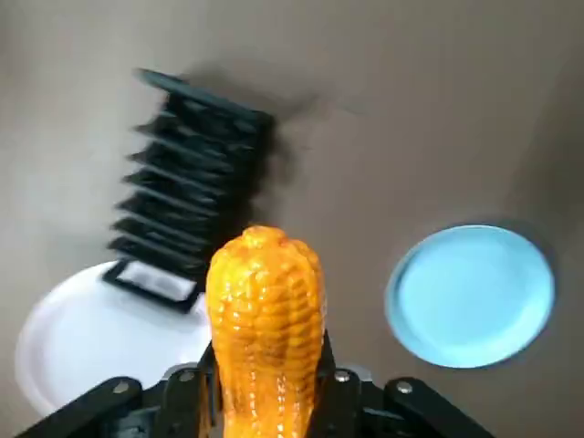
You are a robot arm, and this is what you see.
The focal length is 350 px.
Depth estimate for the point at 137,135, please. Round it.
~41 cm
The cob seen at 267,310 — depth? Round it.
~11 cm
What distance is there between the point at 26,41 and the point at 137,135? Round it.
~15 cm
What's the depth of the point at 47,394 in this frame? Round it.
~32 cm
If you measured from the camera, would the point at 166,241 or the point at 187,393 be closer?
The point at 187,393
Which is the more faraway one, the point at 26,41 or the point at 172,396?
The point at 26,41
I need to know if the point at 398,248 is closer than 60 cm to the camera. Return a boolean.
True
